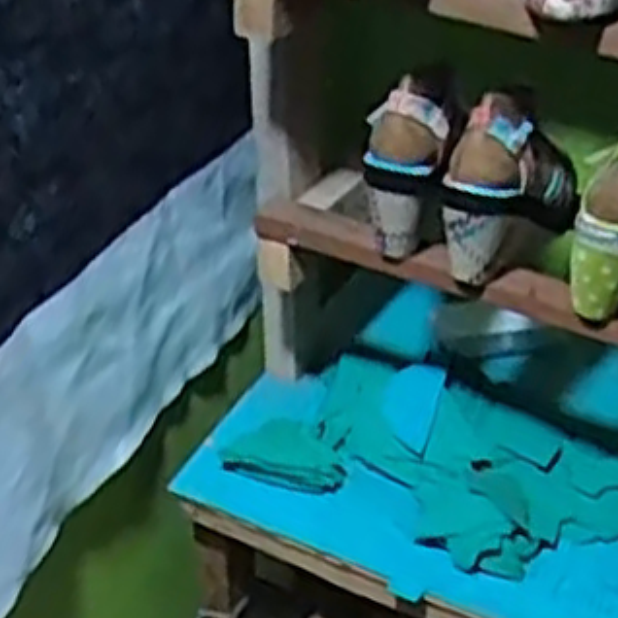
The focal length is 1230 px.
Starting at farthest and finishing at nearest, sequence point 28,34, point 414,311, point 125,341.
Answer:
point 414,311
point 125,341
point 28,34

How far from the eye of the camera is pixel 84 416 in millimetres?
1120

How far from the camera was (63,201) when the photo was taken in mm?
986

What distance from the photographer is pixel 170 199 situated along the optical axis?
1.138m

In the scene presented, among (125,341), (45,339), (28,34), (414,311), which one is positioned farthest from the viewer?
(414,311)

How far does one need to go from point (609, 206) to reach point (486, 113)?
12.3 centimetres

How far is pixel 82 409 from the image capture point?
111.4 cm

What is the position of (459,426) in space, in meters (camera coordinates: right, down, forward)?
(0.151, 0.118, 1.224)

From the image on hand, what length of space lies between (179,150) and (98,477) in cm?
31.4

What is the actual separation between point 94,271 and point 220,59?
0.703 ft

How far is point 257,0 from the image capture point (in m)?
0.982

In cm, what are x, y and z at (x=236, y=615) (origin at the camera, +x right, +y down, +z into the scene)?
(-8.0, 33.6, 134.8)

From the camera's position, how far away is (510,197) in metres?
0.983

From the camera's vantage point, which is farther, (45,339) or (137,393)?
(137,393)

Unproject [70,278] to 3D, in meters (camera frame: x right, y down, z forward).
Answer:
(-0.199, -0.025, 1.035)

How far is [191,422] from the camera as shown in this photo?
1353 millimetres

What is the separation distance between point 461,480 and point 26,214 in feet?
1.615

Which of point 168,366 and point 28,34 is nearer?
point 28,34

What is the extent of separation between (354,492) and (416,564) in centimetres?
10.3

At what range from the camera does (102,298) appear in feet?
3.570

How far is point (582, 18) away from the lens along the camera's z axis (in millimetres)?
836

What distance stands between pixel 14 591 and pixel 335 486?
1.044ft
